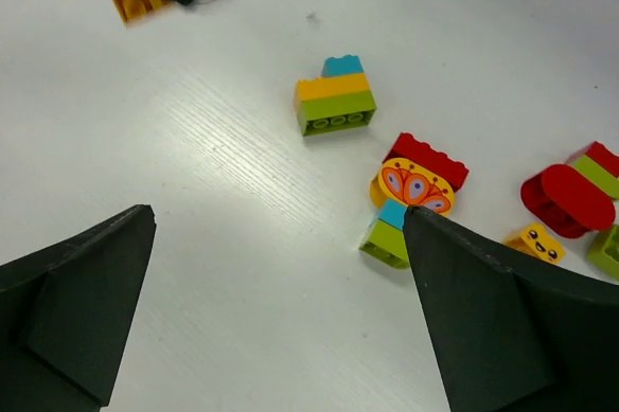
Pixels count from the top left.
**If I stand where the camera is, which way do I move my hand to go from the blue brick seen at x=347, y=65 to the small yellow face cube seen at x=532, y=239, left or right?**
Right

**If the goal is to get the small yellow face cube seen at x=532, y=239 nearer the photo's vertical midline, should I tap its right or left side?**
Right

